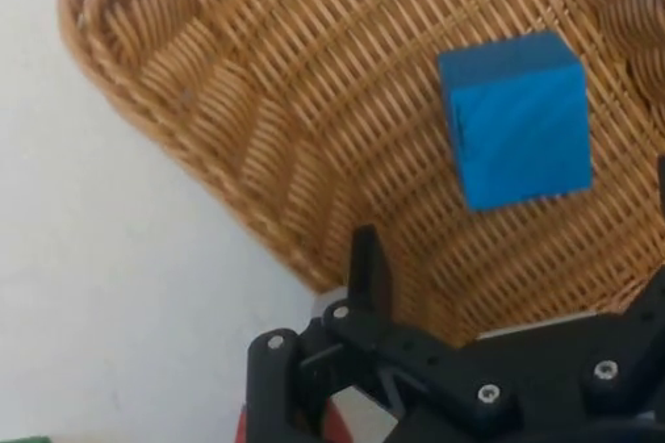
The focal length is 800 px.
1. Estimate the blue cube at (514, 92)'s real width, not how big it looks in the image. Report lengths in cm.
5.2 centimetres
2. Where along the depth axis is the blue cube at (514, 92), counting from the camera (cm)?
29.3 centimetres
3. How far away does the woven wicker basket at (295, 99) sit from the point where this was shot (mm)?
343 millimetres
